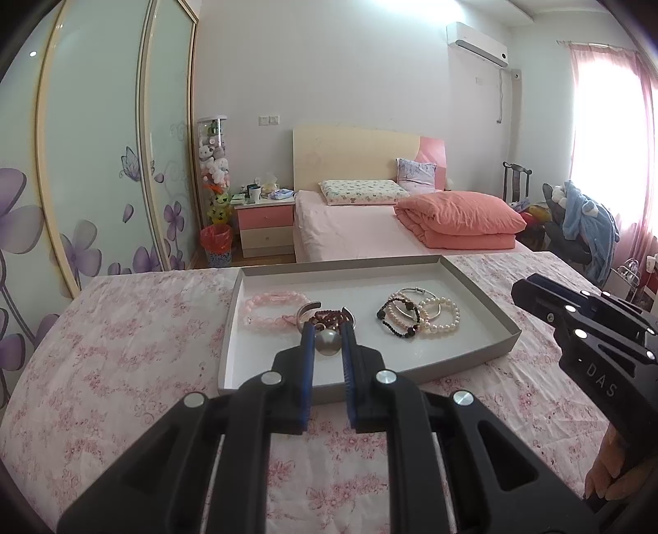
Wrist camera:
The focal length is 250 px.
is the camera less than 1.3 m away from the surface at [277, 192]
(Y/N) -> N
What's the spatial distance between the surface at [469, 151] and the surface at [495, 399]? Roughly is fine. -> About 2.8 m apart.
How far away does the surface at [254, 109] sit from the point where this was shot? Roughly is fine. -> That's 1.7 m.
Estimate the camera's range to the surface at [143, 208]. Roughly is fine. -> 1.1 m.
The surface at [495, 399] further away than the surface at [295, 431]? (Y/N) -> Y
Is the surface at [182, 259] or is the surface at [469, 151] the farther one from the camera? -> My answer is the surface at [469, 151].
